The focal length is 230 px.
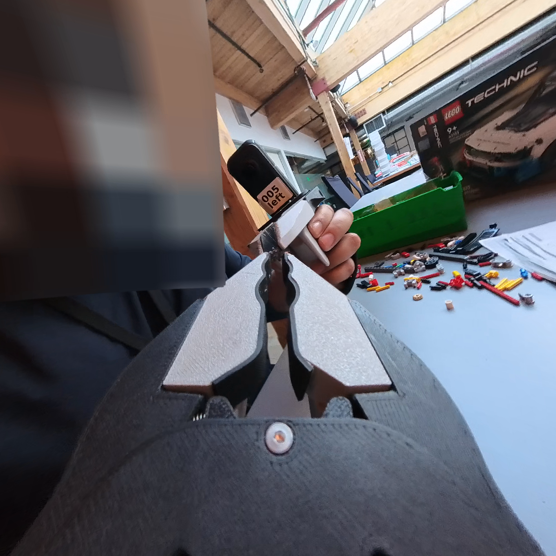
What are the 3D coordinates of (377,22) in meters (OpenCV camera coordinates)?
(1.621, -4.169, 3.801)

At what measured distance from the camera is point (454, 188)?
45.5 centimetres

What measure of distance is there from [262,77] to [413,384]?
5.42 meters

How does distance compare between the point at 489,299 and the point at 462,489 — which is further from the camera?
the point at 489,299

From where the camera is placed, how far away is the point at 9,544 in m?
0.18

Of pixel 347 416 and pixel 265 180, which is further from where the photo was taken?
pixel 265 180

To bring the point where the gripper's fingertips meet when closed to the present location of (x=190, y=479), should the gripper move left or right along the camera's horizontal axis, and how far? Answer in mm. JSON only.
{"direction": "left", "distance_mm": 16}

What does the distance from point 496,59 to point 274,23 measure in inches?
193.46

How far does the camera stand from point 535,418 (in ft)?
0.49

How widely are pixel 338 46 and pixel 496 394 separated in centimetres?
577.1

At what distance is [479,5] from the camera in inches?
178.03

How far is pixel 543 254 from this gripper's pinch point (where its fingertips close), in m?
0.36

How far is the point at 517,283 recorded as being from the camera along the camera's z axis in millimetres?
269

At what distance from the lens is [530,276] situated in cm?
27.3

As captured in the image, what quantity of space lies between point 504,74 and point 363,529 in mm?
799

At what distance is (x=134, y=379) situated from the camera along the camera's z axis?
6.5cm

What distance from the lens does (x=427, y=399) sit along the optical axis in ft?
0.20

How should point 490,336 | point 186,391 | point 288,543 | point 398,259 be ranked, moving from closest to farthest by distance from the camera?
point 288,543, point 186,391, point 490,336, point 398,259

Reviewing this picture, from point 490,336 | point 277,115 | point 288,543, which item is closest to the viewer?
point 288,543

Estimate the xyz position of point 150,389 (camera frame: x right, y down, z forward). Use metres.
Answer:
(-0.034, 0.030, 0.063)

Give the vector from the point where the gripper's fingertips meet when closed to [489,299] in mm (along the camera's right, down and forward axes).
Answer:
(243, 39, 115)

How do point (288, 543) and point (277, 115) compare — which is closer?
point (288, 543)

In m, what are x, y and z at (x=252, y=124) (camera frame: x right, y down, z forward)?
(-0.473, -2.854, 4.350)

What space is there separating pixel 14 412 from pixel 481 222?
0.73m

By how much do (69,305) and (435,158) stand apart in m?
0.85

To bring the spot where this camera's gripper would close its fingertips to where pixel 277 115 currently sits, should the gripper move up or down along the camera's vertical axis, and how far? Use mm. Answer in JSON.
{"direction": "up", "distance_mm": 3377}

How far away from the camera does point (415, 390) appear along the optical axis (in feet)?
0.21
